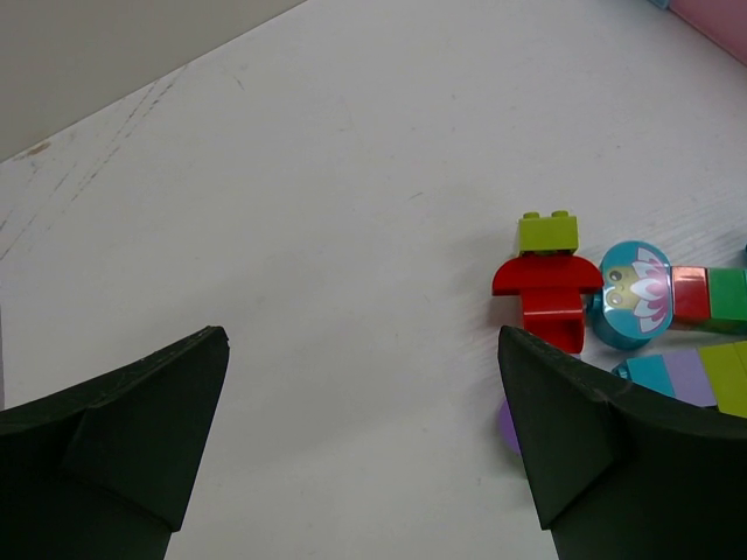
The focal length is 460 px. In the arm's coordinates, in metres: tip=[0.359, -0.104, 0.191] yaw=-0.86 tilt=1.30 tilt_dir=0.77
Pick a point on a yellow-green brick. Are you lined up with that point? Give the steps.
Yellow-green brick: at (721, 362)
Going straight down, the gripper lands at: (430, 411)
Gap right in the picture ≈ 0.167 m
Gap up in the picture ≈ 0.015 m
Picture right, in the arm's axes = (cos(yaw), sin(yaw)) = (cos(-0.86), sin(-0.86)) = (0.652, -0.758)
Picture up, in the arm's axes = (-sin(yaw), cos(yaw)) = (0.758, 0.652)
Move = gap right × picture right + gap up × picture up = 0.167 × (0.652, -0.758) + 0.015 × (0.758, 0.652) = (0.120, -0.117) m
New position = tip + move = (0.359, -0.104) + (0.120, -0.117) = (0.479, -0.221) m
Distance to move = √(0.120² + (-0.117)²) = 0.168 m
Lined up (within 0.02 m)? 0.168 ≥ 0.02, so no
